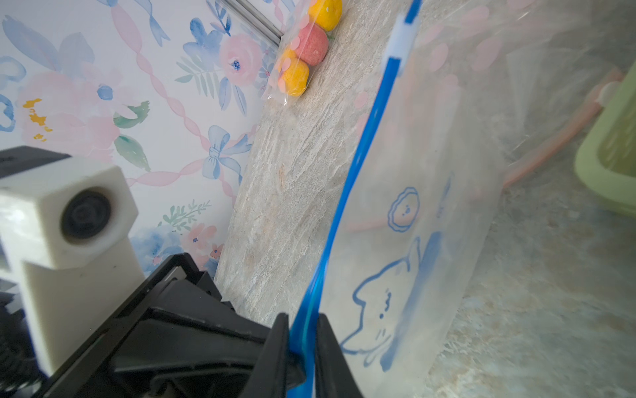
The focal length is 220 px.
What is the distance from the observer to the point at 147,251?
569 millimetres

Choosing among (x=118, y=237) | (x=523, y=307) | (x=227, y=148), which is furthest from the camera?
(x=227, y=148)

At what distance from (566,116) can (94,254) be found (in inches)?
12.35

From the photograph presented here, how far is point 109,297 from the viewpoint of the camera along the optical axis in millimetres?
111

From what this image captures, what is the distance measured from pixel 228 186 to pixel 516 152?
24.98 inches

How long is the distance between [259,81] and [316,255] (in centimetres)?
58.2

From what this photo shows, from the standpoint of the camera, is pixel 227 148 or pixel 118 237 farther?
pixel 227 148

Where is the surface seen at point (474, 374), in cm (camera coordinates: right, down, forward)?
(13.8, 13.2, 18.0)

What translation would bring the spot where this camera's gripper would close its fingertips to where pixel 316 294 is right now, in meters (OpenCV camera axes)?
(0.005, -0.012, 0.002)

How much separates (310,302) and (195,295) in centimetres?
6.5

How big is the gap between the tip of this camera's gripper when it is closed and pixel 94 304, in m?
0.099

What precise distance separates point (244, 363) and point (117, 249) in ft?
0.267

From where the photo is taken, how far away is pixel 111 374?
0.091m

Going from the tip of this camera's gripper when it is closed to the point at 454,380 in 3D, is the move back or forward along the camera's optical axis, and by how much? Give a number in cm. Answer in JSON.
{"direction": "forward", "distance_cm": 9.3}

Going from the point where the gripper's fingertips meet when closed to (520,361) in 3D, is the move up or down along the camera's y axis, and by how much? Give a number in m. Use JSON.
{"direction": "down", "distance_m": 0.060}

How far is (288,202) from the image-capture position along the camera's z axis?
0.435 meters

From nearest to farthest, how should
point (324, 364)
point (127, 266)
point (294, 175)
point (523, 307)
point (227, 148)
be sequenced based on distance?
point (324, 364), point (127, 266), point (523, 307), point (294, 175), point (227, 148)

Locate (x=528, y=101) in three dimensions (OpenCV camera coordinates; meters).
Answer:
(0.197, -0.080, 0.195)

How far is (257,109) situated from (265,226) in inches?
15.73

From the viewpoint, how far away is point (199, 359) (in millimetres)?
95

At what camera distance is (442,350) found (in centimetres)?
20.0

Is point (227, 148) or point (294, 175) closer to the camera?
point (294, 175)

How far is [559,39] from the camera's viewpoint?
0.621ft

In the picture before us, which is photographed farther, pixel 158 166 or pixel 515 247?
pixel 158 166

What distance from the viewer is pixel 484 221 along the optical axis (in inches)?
7.80

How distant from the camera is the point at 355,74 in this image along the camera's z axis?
0.374 metres

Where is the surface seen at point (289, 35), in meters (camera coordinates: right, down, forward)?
(-0.040, -0.425, 0.624)
